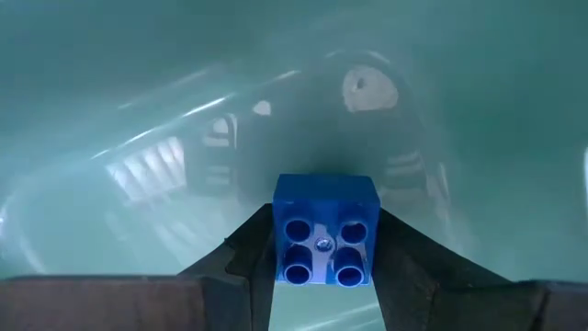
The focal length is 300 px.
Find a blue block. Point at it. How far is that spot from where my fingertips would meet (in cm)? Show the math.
Where the fingertips would meet: pixel (324, 220), depth ≈ 11.0 cm
Blue block: pixel (325, 203), depth ≈ 8.5 cm
Forward = object depth − fingertip depth = 8.5 − 11.0 = -2.5 cm
Right of the fingertips ≈ -0.2 cm
Down from the fingertips ≈ -0.9 cm
Distance = √(forward² + right² + down²) = √((-2.5)² + (-0.2)² + (-0.9)²) = 2.7 cm
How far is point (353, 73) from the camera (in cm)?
10.1
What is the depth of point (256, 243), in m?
0.075
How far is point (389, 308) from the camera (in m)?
0.083
